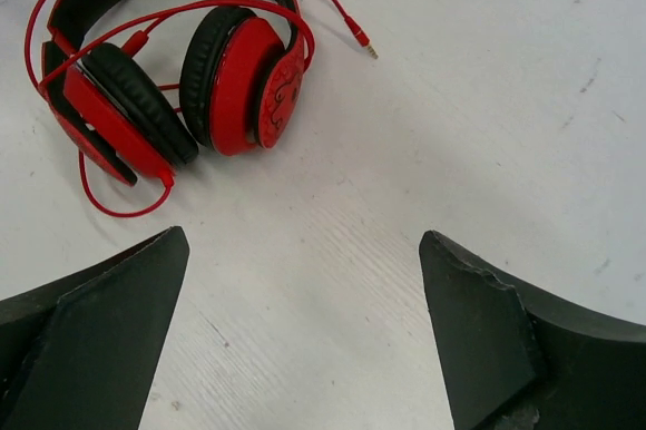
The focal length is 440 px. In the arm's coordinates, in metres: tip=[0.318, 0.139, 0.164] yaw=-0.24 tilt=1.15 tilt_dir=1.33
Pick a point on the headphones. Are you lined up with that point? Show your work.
Headphones: at (241, 86)
Going straight down, the gripper lands at: (309, 274)
Gap right in the picture ≈ -0.038 m
Gap up in the picture ≈ 0.097 m
Picture right, in the arm's axes = (cos(yaw), sin(yaw)) = (cos(-0.24), sin(-0.24)) = (0.971, -0.238)
Picture up, in the arm's axes = (-sin(yaw), cos(yaw)) = (0.238, 0.971)
Move = gap right × picture right + gap up × picture up = -0.038 × (0.971, -0.238) + 0.097 × (0.238, 0.971) = (-0.014, 0.103) m
Goal = tip + move = (0.318, 0.139) + (-0.014, 0.103) = (0.304, 0.242) m
Distance to move = √((-0.014)² + 0.103²) = 0.104 m
Lined up (within 0.02 m)? 0.104 ≥ 0.02, so no
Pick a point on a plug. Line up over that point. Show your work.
Plug: at (362, 37)
Going straight down, the gripper lands at: (309, 274)
Gap right in the picture ≈ 0.037 m
Gap up in the picture ≈ 0.171 m
Picture right, in the arm's axes = (cos(yaw), sin(yaw)) = (cos(-0.24), sin(-0.24)) = (0.971, -0.238)
Picture up, in the arm's axes = (-sin(yaw), cos(yaw)) = (0.238, 0.971)
Move = gap right × picture right + gap up × picture up = 0.037 × (0.971, -0.238) + 0.171 × (0.238, 0.971) = (0.077, 0.157) m
Goal = tip + move = (0.318, 0.139) + (0.077, 0.157) = (0.395, 0.296) m
Distance to move = √(0.077² + 0.157²) = 0.175 m
Lined up before moving (within 0.02 m)? 0.175 ≥ 0.02, so no
